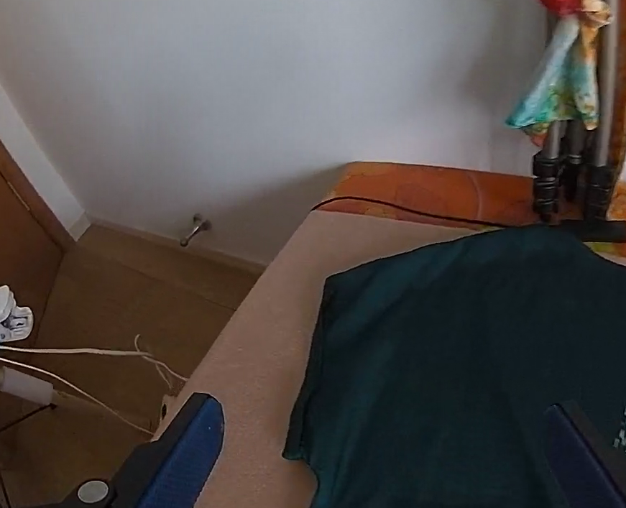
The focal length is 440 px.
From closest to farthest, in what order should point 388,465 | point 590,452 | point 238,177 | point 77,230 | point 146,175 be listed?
point 590,452, point 388,465, point 238,177, point 146,175, point 77,230

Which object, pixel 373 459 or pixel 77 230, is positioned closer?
pixel 373 459

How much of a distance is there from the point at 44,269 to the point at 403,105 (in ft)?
4.47

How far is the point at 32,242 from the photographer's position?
1296 millimetres

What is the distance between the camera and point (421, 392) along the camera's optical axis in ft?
1.05

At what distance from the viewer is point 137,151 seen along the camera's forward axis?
0.91 meters

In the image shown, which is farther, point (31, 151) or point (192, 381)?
point (31, 151)

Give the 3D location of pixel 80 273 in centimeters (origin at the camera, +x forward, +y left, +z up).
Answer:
(134.2, 78.2, -5.2)

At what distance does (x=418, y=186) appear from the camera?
0.51 m

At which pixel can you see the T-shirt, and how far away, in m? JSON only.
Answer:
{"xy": [448, 332], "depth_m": 0.348}

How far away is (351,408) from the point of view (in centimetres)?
32.8

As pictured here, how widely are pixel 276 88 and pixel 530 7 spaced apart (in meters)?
0.34

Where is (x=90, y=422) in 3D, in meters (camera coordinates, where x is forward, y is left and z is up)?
(0.933, 0.560, -0.395)

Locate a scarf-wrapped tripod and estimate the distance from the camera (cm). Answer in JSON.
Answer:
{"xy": [577, 44], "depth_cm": 25.1}

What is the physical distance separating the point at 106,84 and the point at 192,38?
319 millimetres

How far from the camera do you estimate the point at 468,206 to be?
0.45m

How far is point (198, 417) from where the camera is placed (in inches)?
3.85

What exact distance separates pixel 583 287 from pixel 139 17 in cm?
68.6

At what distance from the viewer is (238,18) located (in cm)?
49.8
